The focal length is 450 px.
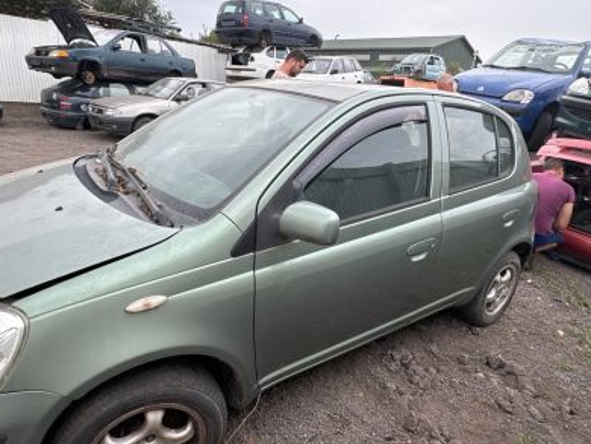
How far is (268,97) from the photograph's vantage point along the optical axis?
2475 millimetres

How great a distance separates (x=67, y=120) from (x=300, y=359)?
32.3 feet

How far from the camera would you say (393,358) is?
288 cm

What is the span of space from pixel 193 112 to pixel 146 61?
10388 millimetres

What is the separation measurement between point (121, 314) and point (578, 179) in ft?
15.9

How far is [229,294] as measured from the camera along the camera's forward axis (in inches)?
68.7

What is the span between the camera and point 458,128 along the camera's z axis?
272 cm

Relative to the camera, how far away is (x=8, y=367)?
1377mm

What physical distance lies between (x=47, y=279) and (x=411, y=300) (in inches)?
71.9

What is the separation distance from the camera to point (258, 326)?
73.9 inches

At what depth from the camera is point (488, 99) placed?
693 centimetres

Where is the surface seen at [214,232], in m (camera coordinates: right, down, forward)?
(-0.31, 0.04, 1.72)

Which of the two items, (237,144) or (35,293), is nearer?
(35,293)

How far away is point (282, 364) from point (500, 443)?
1.29 m

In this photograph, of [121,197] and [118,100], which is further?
[118,100]

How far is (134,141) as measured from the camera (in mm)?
2625

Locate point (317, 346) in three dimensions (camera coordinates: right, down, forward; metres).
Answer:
(0.11, 0.61, 2.18)

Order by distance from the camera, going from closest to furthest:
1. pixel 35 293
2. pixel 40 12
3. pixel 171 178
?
pixel 35 293 < pixel 171 178 < pixel 40 12

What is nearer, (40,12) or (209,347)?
(209,347)

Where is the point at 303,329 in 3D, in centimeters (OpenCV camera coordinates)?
(4, 50, 206)

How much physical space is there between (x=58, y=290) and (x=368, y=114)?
1.56 metres

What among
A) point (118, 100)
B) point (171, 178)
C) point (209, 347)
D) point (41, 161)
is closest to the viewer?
point (209, 347)

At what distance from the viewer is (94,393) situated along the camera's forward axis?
5.13ft
